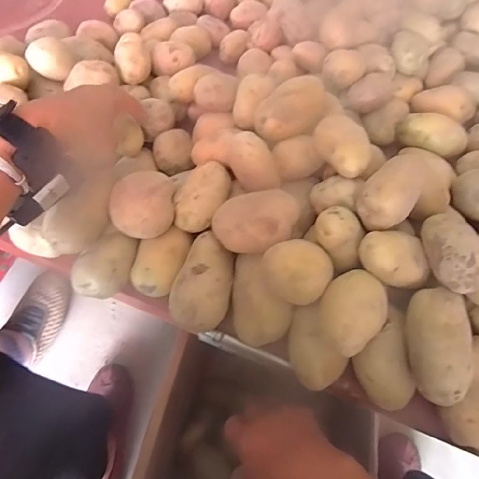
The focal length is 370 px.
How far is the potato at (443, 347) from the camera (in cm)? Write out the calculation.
Opposite edges: (430, 288), (448, 406)
Physical size ≈ 9.8 cm
Size in pixels = √((448 − 430)² + (406 − 288)²) = 119 px
Depth = focal length × physical size ÷ size in pixels = 370 × 9.8 ÷ 119 = 30.5 cm
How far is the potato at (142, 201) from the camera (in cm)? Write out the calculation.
Opposite edges: (143, 170), (143, 239)
Physical size ≈ 6.8 cm
Size in pixels = 239 − 170 = 69 px
Depth = focal length × physical size ÷ size in pixels = 370 × 6.8 ÷ 69 = 36.5 cm
